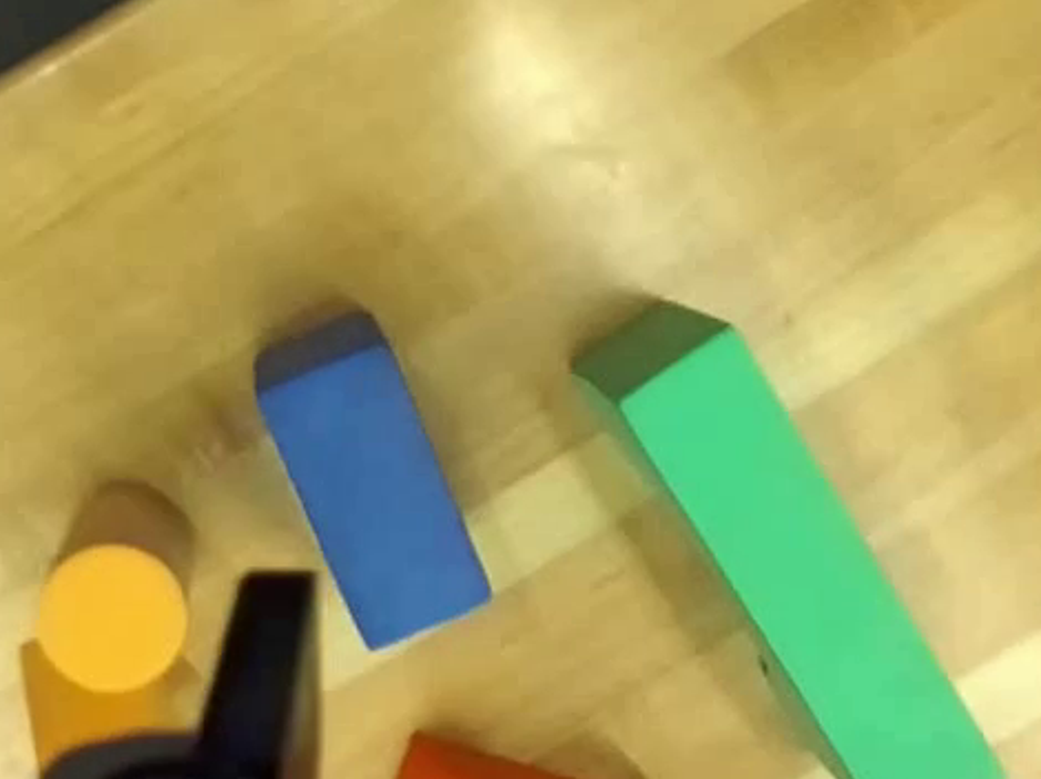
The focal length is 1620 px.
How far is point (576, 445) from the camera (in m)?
0.49
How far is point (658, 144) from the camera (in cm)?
48.1
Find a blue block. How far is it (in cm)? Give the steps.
Position in the image: (326, 386)
Edge pixels: (303, 506), (432, 452)
Apparent size = √((432 − 303)² + (506 − 452)²) = 140 px
Actual size ≈ 3.5 cm
Distance = focal length × actual size / apparent size = 1620 × 3.5 / 140 = 40.5 cm
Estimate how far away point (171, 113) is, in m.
0.46
